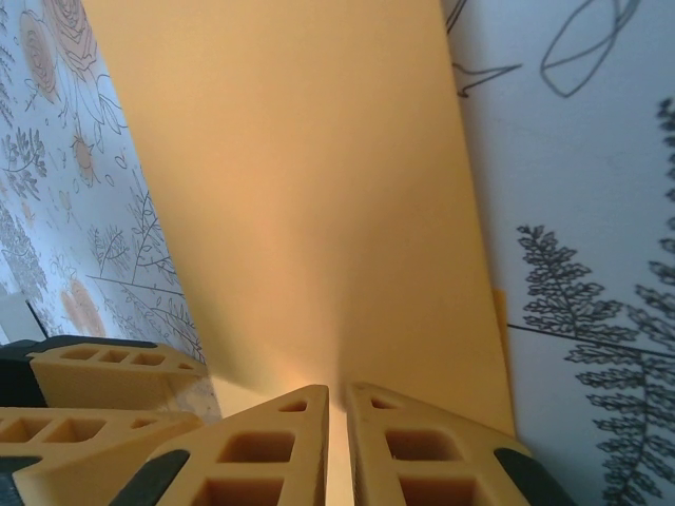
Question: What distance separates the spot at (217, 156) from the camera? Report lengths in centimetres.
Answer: About 9 cm

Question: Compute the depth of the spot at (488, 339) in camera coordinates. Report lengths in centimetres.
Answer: About 6 cm

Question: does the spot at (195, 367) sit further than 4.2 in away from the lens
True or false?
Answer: True

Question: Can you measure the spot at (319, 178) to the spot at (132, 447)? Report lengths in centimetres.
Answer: About 8 cm

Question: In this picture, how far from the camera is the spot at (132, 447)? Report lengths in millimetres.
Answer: About 96 mm

